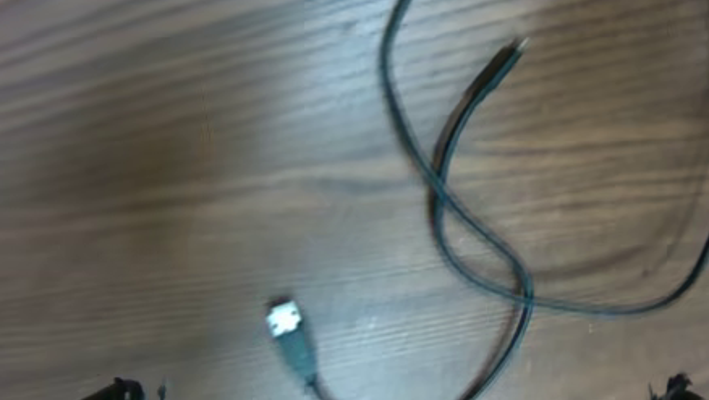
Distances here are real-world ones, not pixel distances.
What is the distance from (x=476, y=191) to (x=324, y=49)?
0.10m

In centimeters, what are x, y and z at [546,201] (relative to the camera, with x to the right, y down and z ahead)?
(10.0, 0.1, 26.5)

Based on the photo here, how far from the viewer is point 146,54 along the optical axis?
22.6 centimetres

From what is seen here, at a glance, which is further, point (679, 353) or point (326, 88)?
point (679, 353)

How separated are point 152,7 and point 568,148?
0.20m

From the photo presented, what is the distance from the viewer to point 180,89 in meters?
0.23

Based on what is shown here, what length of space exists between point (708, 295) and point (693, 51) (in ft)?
0.48

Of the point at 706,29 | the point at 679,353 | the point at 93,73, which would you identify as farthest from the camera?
the point at 679,353

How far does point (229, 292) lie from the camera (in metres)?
0.25

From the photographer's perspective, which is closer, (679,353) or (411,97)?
(411,97)

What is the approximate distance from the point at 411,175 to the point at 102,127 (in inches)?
5.28

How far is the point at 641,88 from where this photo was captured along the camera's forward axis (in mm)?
258

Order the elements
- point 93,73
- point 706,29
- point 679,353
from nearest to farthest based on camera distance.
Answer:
1. point 93,73
2. point 706,29
3. point 679,353

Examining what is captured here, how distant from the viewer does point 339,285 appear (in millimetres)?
260

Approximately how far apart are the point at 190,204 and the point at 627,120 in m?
0.22

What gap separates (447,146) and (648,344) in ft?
0.59

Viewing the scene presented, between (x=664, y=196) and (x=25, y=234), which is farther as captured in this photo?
(x=664, y=196)

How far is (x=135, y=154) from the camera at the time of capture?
9.22 inches

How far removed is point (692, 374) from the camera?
12.10 inches

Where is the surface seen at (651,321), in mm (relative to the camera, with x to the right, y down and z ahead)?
(177, 72, 293)

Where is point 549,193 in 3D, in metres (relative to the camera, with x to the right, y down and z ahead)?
(0.101, -0.003, 0.264)

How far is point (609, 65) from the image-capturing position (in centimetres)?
25.3

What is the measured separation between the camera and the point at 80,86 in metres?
0.23
